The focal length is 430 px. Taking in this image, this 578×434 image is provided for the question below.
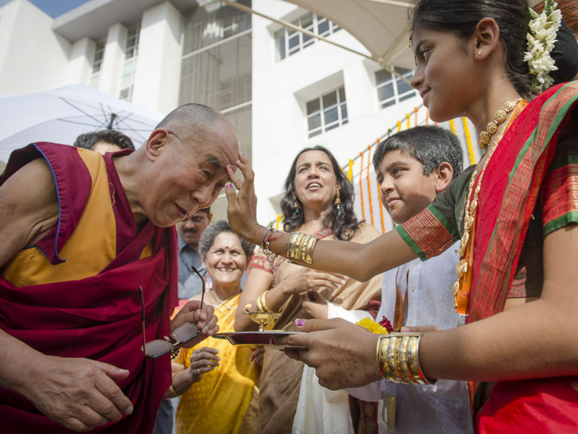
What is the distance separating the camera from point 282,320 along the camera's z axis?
299cm

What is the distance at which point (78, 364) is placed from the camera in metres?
1.63

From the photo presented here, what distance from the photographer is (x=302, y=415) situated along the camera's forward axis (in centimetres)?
234

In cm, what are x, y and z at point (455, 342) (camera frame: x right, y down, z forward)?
(43, 32, 110)

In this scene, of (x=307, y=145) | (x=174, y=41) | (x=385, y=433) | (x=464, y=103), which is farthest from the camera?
(x=174, y=41)

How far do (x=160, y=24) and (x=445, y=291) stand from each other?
17122 millimetres

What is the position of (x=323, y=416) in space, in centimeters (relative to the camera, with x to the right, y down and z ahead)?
(19, 105, 227)

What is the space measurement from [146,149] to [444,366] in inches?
73.0

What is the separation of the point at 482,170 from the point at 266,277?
1.99 metres

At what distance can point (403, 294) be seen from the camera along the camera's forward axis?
2.36m

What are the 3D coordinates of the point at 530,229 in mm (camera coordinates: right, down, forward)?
(690, 37, 1209)

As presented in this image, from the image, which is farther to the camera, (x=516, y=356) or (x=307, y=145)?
(x=307, y=145)

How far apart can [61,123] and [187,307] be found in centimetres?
395

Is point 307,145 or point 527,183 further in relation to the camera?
point 307,145

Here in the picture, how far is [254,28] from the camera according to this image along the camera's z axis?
13.0 meters

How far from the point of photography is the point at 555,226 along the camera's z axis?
1054 mm

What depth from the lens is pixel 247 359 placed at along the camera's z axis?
3262 mm

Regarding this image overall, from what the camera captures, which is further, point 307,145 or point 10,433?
point 307,145

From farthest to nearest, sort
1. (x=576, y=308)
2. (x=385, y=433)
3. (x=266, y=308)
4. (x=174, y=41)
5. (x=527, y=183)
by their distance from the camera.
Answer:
(x=174, y=41) > (x=266, y=308) > (x=385, y=433) > (x=527, y=183) > (x=576, y=308)

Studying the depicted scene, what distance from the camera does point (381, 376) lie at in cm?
127

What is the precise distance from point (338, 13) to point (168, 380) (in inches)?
243

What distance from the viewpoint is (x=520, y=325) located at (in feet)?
3.31

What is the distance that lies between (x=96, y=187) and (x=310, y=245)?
1077 mm
